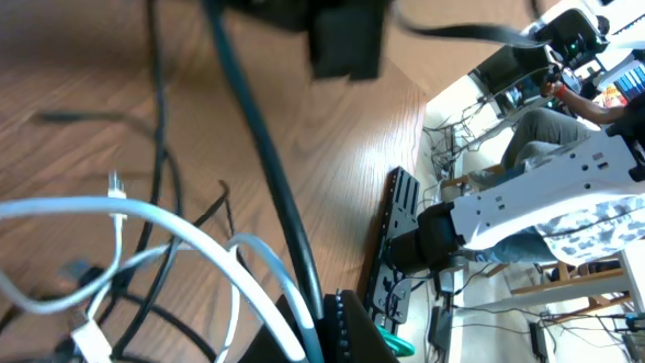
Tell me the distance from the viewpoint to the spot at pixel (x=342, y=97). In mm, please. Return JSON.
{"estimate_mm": 730}
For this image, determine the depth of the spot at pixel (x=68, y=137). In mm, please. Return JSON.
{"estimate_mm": 382}
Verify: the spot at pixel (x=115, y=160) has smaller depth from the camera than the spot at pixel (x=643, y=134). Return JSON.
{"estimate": false}
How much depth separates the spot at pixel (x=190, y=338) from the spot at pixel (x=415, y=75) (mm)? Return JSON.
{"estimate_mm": 586}
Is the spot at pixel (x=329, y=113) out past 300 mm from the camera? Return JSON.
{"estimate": true}
